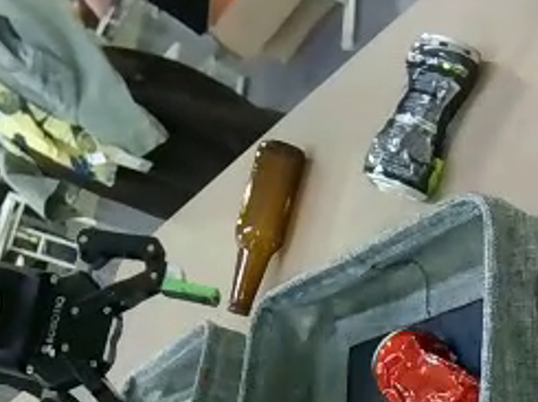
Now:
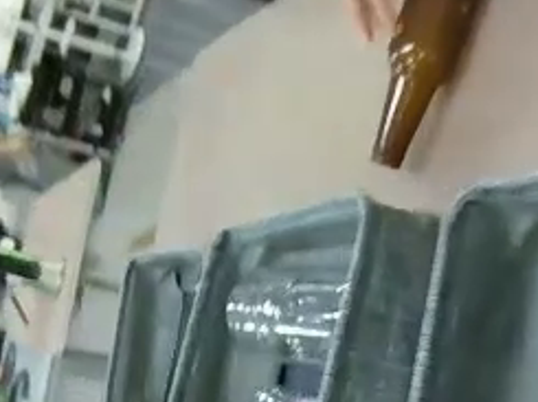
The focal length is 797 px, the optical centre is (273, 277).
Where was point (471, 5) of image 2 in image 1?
[291, 199]
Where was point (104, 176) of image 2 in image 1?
hidden
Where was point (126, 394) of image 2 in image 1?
out of view
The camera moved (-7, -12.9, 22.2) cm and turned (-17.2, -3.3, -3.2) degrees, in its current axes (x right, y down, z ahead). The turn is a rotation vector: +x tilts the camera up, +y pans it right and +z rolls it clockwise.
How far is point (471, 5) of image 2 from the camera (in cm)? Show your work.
Match in image 1: (291, 199)
Lens distortion: too large to triangulate
Depth ≈ 57.6 cm
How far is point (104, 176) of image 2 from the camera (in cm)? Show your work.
Match in image 1: hidden, so can't triangulate
Depth ≈ 218.5 cm
